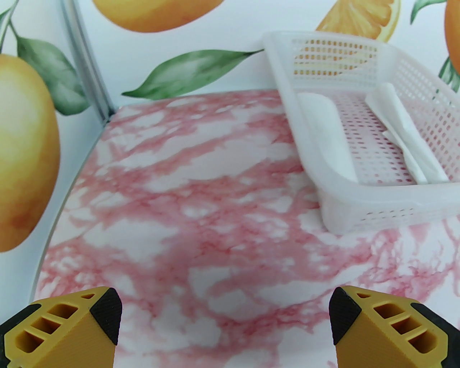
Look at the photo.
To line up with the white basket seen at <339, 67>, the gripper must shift right.
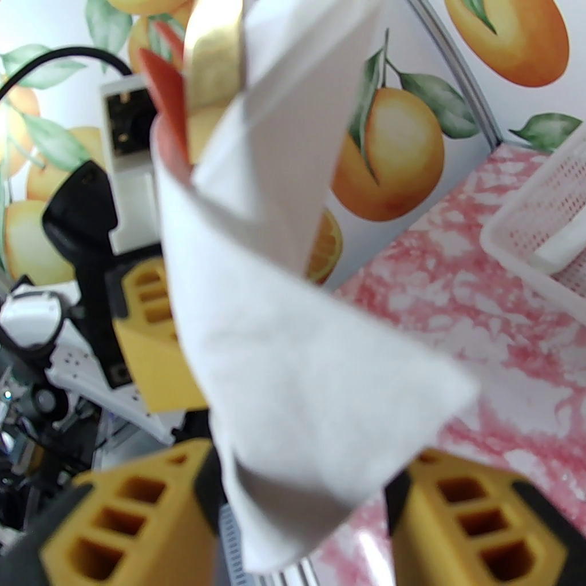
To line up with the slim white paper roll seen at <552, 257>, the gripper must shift right.
